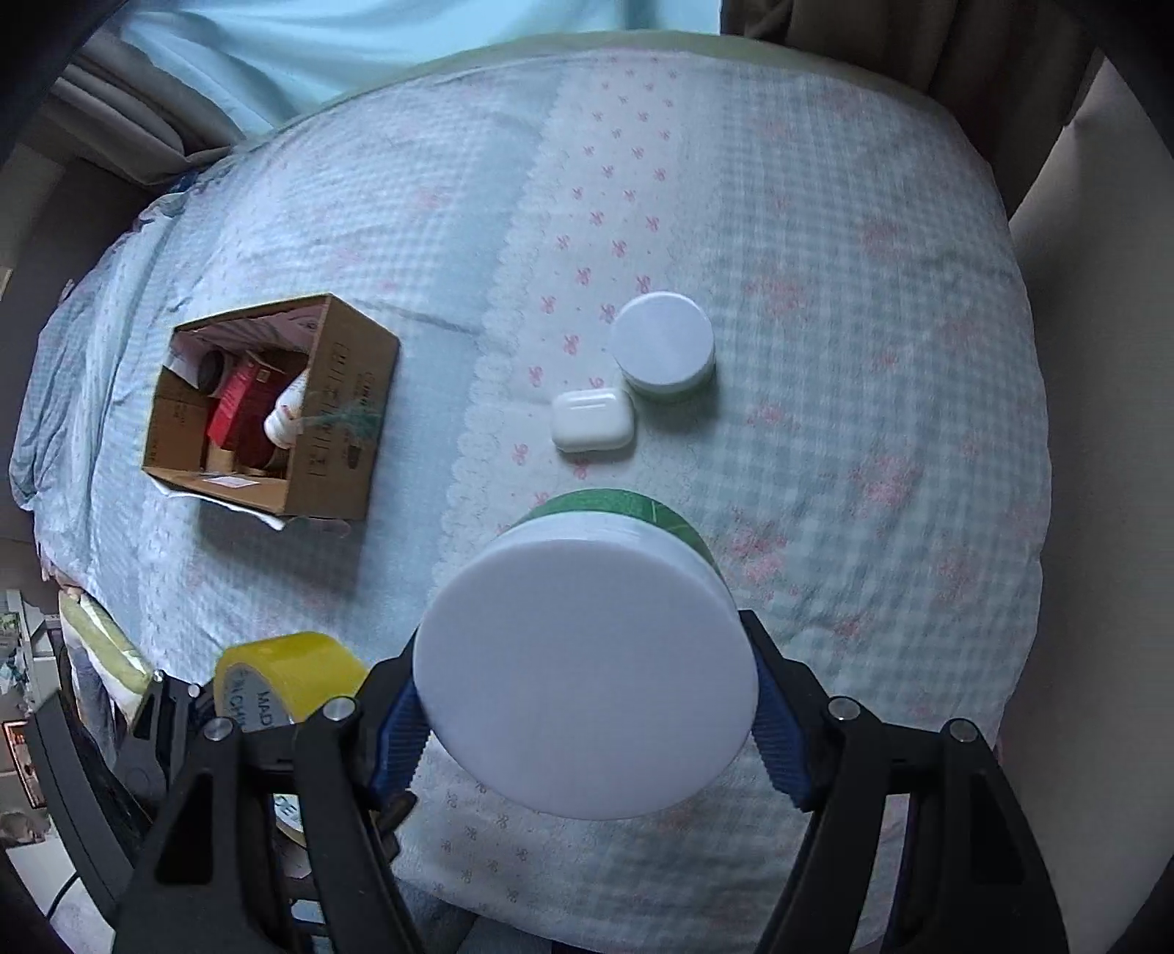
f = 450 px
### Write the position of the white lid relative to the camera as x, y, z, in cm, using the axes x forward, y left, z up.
(6.8, 0.0, -2.9)

